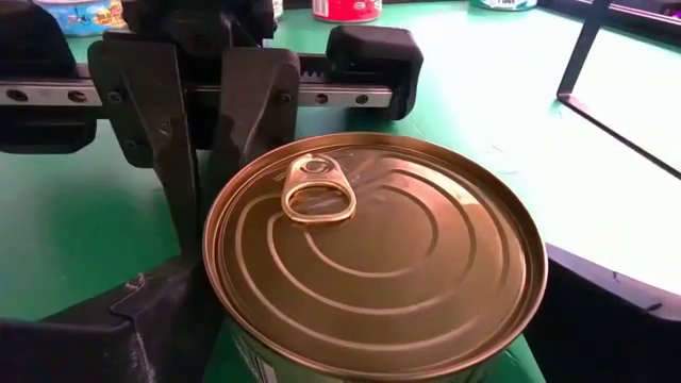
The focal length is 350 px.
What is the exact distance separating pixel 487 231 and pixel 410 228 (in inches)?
0.75

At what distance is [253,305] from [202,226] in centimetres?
5.5

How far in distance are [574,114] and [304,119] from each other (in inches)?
6.36

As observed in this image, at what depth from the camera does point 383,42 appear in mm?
158

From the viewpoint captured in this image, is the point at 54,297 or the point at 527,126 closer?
the point at 54,297

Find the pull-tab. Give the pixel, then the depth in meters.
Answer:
(317,192), 0.096 meters

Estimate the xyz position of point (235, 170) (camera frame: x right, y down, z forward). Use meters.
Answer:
(-0.035, -0.007, 0.116)

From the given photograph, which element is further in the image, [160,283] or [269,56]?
[269,56]

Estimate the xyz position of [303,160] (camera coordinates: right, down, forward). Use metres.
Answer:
(-0.011, -0.010, 0.105)

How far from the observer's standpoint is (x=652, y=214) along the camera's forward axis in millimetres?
136

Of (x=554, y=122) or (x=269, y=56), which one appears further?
(x=554, y=122)

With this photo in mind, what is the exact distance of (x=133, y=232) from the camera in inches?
5.35

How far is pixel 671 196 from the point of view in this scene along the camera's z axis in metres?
0.145

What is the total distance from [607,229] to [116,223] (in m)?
0.193

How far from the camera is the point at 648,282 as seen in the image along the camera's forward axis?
0.360 feet

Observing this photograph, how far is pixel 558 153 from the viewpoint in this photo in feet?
0.568

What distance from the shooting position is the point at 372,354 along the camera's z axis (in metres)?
0.063

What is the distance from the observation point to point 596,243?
12.4cm
